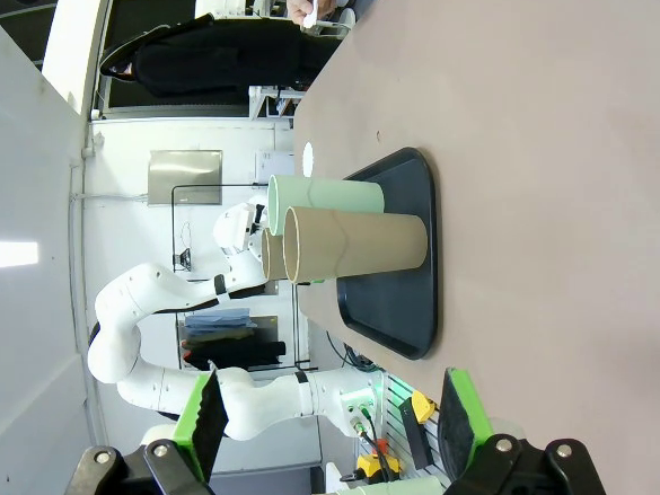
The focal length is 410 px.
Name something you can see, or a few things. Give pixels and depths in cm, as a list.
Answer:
- tray (413, 325): 50.1 cm

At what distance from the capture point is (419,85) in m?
0.480

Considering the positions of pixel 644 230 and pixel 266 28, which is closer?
pixel 644 230

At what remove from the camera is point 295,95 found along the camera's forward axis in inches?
122.98

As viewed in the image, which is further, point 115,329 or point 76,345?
point 76,345

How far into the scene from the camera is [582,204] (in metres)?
0.259

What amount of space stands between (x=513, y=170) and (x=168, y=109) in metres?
4.562

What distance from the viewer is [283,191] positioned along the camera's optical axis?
0.533 metres

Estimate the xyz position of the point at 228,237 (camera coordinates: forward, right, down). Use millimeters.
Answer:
(845, -213, -22)

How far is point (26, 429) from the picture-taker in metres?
2.134

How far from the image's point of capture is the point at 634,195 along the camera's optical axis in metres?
0.213

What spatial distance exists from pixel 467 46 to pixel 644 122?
0.739 feet

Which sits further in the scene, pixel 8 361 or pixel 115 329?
pixel 8 361

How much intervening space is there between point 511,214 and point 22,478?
3147 millimetres

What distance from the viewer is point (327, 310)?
88.0cm

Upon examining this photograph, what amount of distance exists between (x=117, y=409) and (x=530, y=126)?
469.9cm

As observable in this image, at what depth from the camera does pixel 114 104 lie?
399.5 cm

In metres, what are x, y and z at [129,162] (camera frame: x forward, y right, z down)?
(3.989, -2.149, -0.932)
